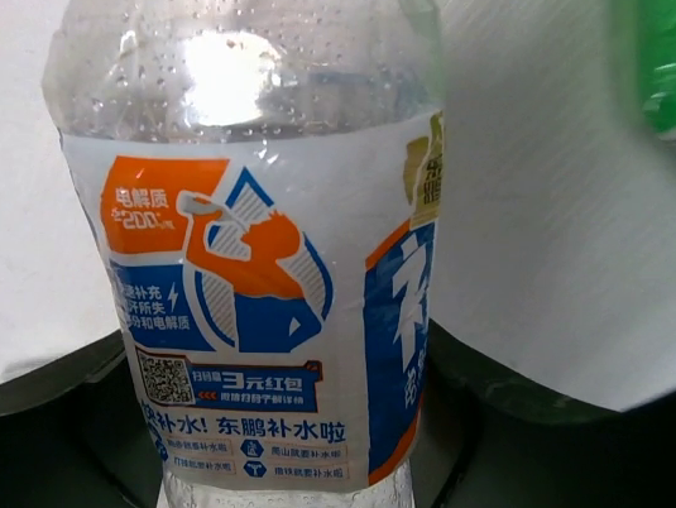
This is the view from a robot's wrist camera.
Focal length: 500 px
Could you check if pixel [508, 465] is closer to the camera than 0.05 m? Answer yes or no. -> No.
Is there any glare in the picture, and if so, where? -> Yes, there is a bright reflection on the clear upper part of the bottle.
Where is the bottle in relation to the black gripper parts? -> The bottle is between the black gripper parts at the bottom of the view.
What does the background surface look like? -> It is a plain white or pale grey surface.
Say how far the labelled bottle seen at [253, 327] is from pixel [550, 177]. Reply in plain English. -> Looks like 0.108 m.
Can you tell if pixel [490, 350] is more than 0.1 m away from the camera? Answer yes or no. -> Yes.
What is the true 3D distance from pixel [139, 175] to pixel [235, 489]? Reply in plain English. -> It comes to 0.061 m.
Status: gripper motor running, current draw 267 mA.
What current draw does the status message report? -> The reported current draw is 267 mA.
